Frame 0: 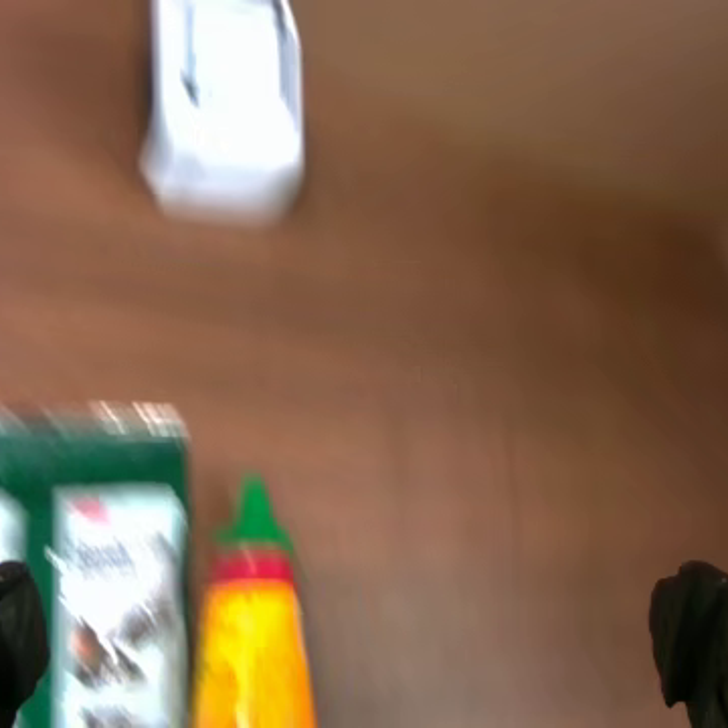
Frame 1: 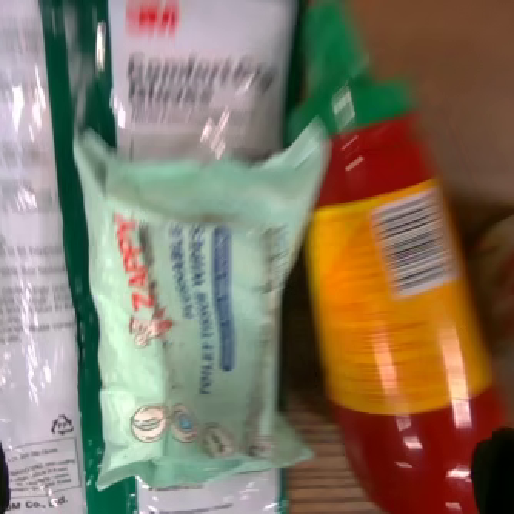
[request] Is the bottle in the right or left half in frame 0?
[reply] left
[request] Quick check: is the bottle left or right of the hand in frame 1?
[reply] right
